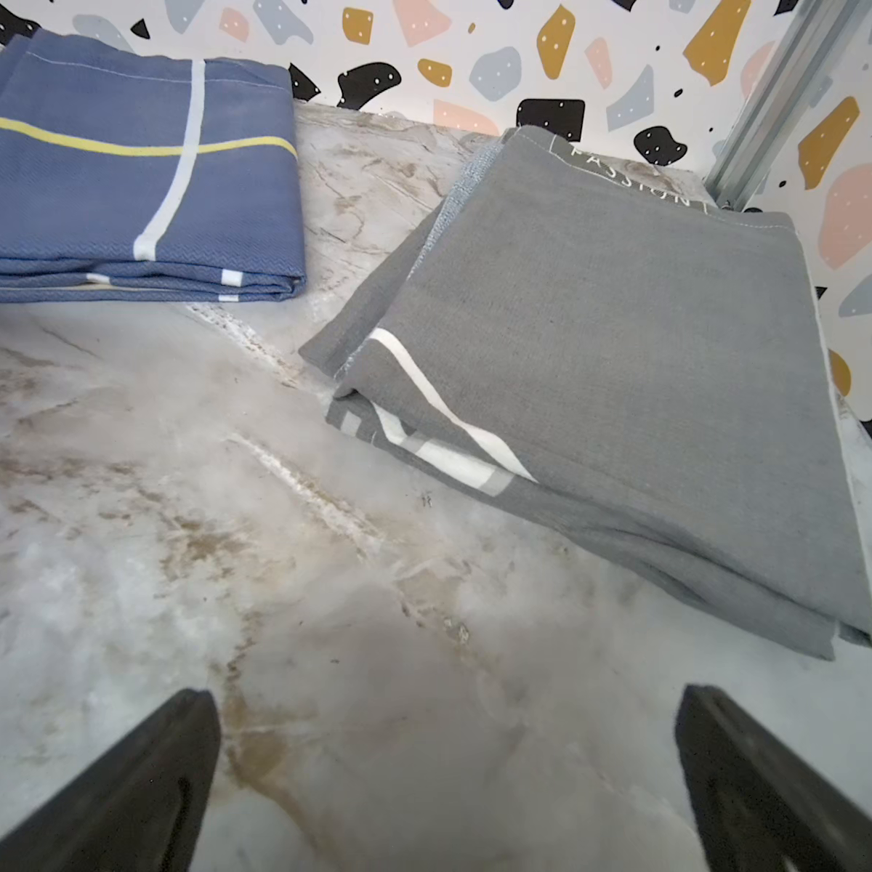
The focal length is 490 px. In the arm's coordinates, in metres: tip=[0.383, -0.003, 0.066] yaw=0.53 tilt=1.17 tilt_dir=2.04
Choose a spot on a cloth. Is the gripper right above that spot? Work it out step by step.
Cloth: at (588, 361)
Where the gripper would land: (423, 761)
Offset right in the image ≈ 0.060 m
Offset up in the image ≈ 0.133 m
Image right, in the arm's axes = (cos(yaw), sin(yaw)) = (cos(0.53), sin(0.53)) = (0.863, 0.506)
Image up, in the arm's axes = (-sin(yaw), cos(yaw)) = (-0.506, 0.863)
Move = offset right × image right + offset up × image up = 0.060 × (0.863, 0.506) + 0.133 × (-0.506, 0.863) = (-0.016, 0.145) m
Goal = tip + move = (0.383, -0.003) + (-0.016, 0.145) = (0.367, 0.142) m
Length of the move = √((-0.016)² + 0.145²) = 0.146 m
Lined up (within 0.02 m)? 0.146 ≥ 0.02, so no
